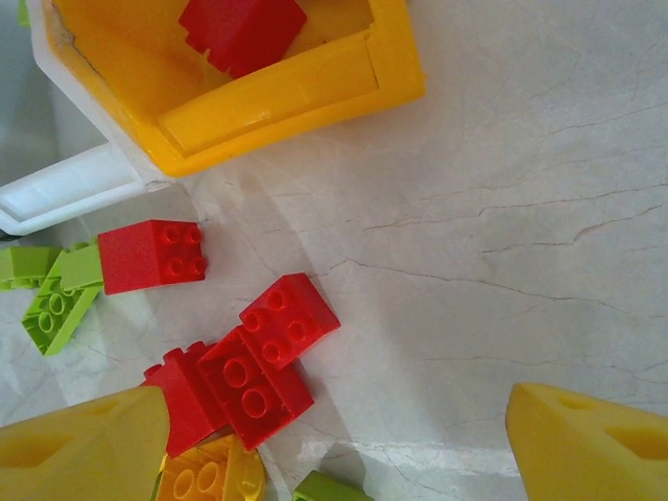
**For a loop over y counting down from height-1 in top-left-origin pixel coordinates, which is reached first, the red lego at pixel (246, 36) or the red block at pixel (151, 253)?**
the red block

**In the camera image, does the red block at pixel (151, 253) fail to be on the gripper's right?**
yes

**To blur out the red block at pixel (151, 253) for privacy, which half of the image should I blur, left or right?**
left

